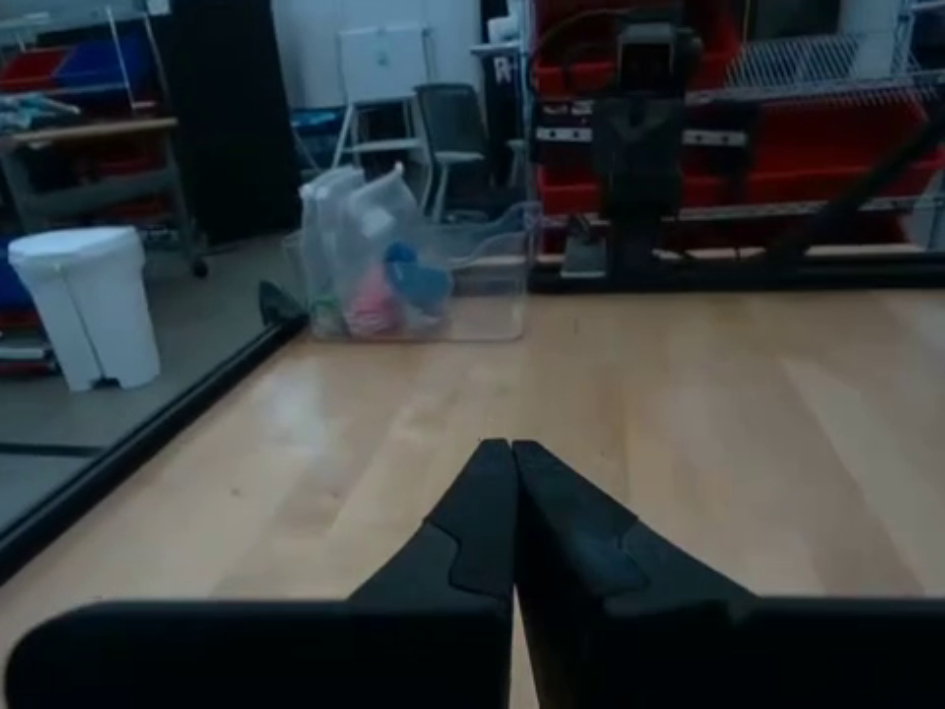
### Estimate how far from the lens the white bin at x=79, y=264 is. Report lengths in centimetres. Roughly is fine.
234 cm

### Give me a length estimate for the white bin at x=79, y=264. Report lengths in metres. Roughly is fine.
0.62 m

